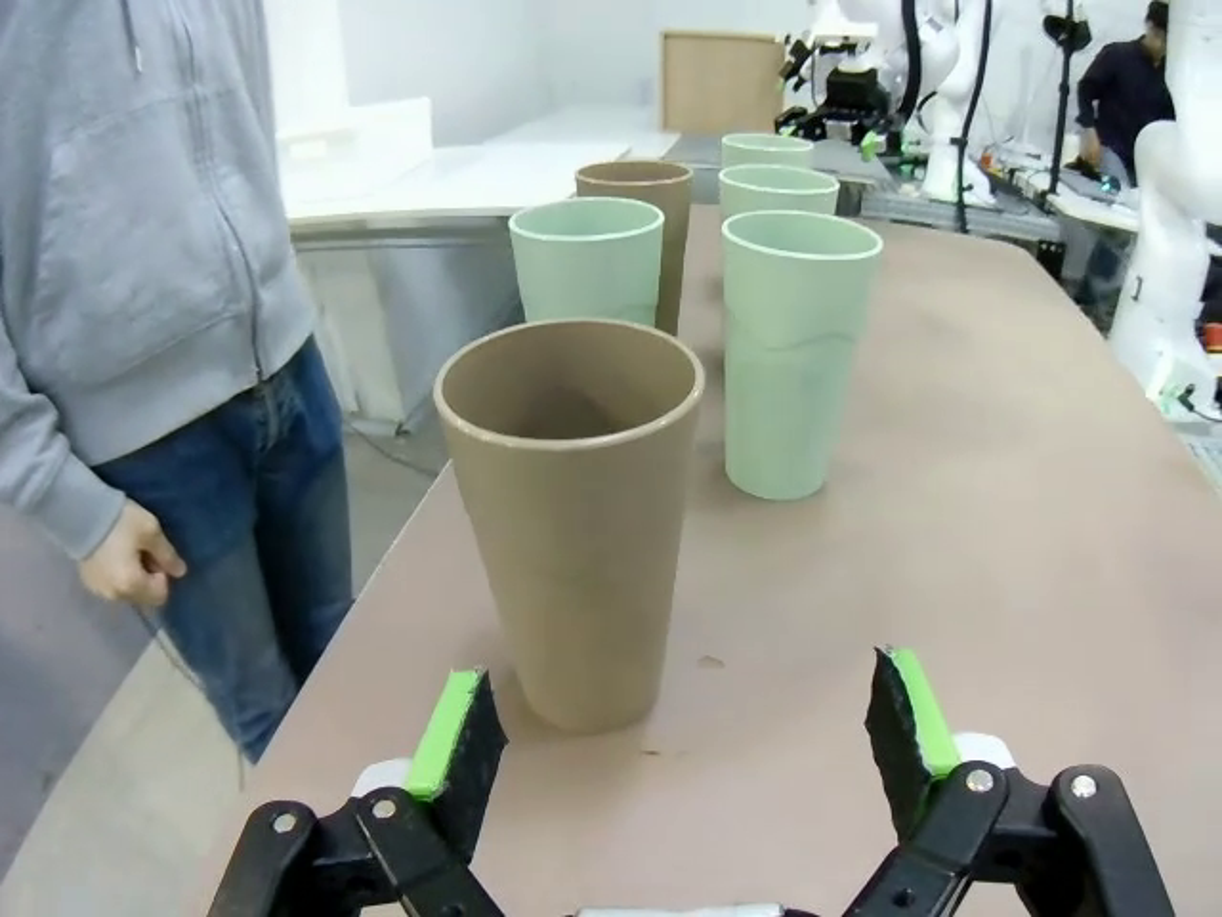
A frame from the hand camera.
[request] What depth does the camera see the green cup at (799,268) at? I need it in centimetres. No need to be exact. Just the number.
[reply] 32
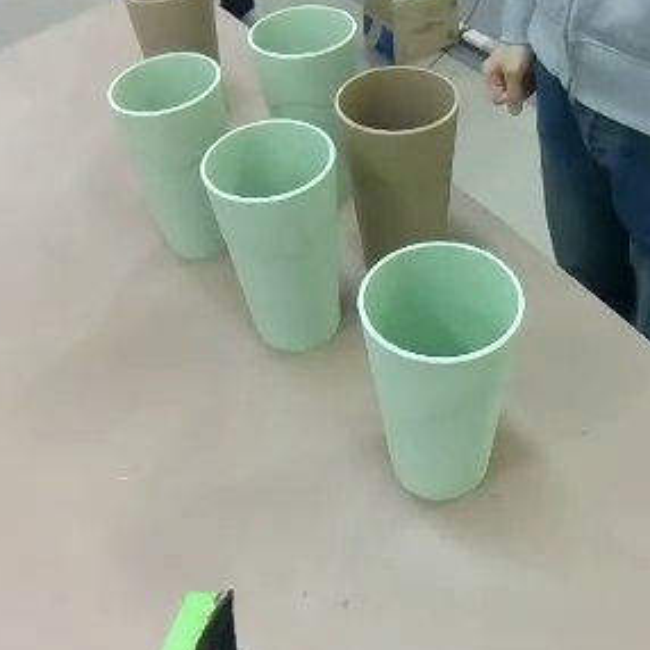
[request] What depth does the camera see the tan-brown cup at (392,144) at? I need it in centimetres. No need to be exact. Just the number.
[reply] 53
